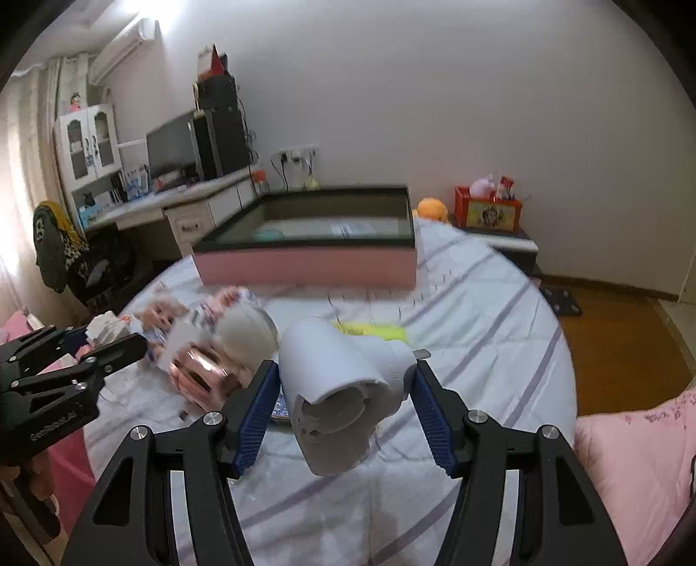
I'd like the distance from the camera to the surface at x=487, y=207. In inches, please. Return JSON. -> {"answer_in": 42.4}
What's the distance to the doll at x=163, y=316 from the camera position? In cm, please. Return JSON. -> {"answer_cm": 21.5}
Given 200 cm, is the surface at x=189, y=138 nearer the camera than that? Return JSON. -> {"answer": true}
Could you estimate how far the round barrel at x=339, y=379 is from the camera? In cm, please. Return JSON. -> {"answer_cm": 8.1}
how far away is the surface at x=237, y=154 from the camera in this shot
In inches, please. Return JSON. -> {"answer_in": 47.8}
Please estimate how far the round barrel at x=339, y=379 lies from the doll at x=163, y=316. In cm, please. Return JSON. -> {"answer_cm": 21.6}
